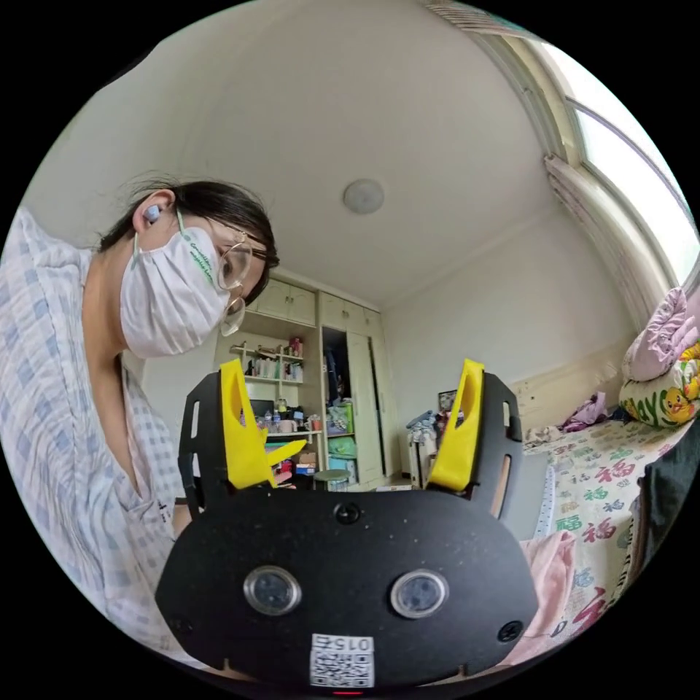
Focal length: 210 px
Measured from the camera, point (370, 454) is 3.53 metres away.
Comparing how far point (405, 335) and point (482, 317) are from the camera, the nearer is point (482, 317).
The distance between the camera and point (343, 403) comes out to 3.70 metres.
The distance between the lens and point (377, 357) is 4.45 metres.
